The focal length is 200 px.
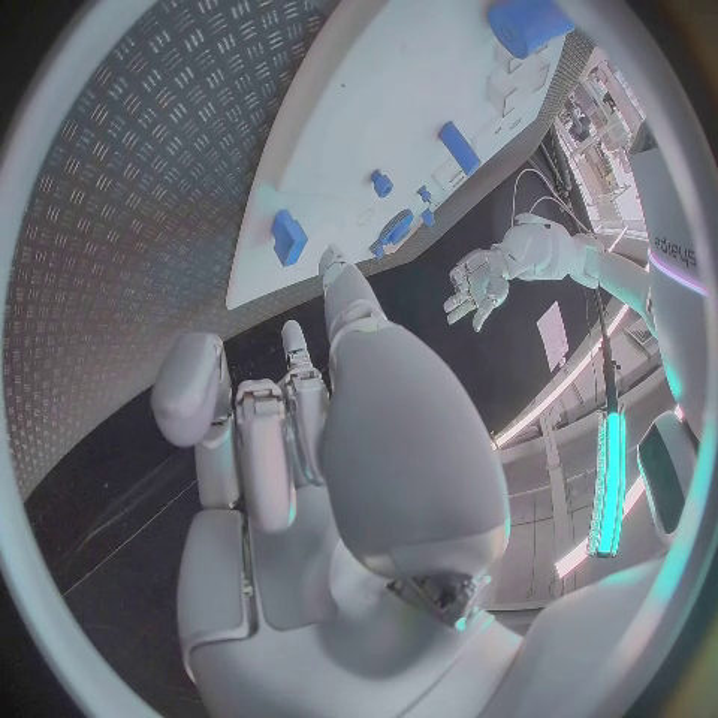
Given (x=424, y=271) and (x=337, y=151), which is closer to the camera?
(x=337, y=151)

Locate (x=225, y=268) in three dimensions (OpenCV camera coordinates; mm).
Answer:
(-96, -54, 128)

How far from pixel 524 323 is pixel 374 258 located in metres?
1.074

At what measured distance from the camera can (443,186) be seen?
247mm

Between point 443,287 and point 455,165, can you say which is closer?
point 455,165

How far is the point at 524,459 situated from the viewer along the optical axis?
1.892 metres

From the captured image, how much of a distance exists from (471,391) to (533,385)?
43.7 cm

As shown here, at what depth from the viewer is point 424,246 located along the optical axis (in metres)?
0.661

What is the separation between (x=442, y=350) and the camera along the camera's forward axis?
1041 millimetres

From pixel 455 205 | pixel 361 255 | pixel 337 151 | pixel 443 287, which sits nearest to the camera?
pixel 337 151

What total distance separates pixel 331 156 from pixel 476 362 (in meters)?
1.173

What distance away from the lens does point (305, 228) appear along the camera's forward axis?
15.3 centimetres

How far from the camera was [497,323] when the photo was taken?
3.109 feet

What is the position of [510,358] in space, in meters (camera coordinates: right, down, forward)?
(0.919, -0.002, 0.959)

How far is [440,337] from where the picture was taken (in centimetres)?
103.5

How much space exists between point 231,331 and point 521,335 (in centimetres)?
132.6

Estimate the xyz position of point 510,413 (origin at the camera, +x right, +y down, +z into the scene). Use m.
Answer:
(0.987, 0.274, 1.012)

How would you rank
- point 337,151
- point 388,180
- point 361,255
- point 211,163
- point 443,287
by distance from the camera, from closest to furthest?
point 211,163, point 337,151, point 388,180, point 361,255, point 443,287

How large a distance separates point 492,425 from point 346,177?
4.450ft

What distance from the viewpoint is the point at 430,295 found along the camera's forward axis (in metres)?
1.005

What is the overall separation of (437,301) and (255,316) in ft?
3.209

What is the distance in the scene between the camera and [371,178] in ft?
0.424

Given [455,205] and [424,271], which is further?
[424,271]
